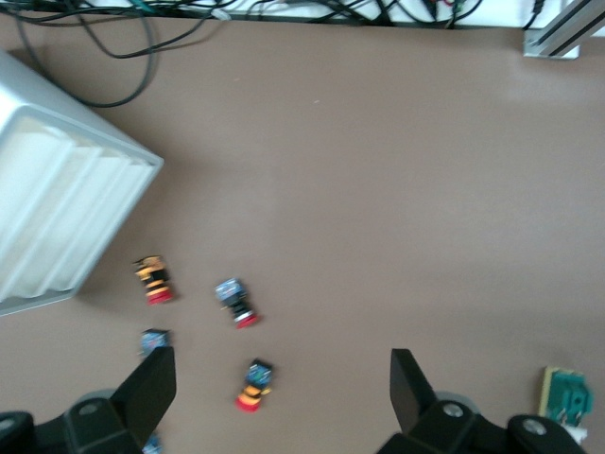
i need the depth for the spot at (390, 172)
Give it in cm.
Approximately 59.3 cm.
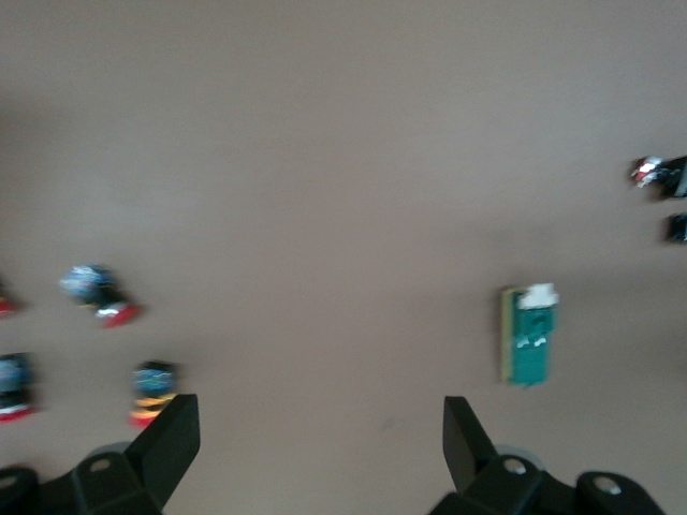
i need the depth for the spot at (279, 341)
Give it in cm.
Approximately 53.2 cm.
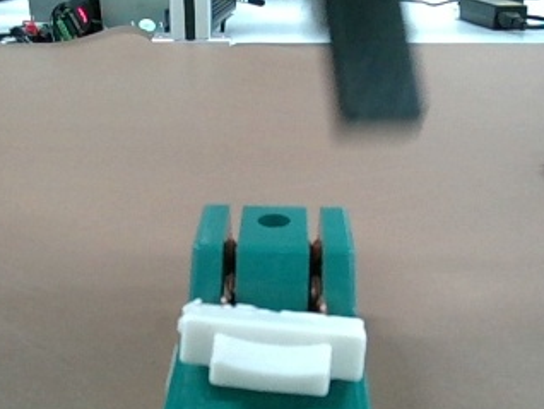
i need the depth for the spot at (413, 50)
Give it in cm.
Approximately 18.7 cm.
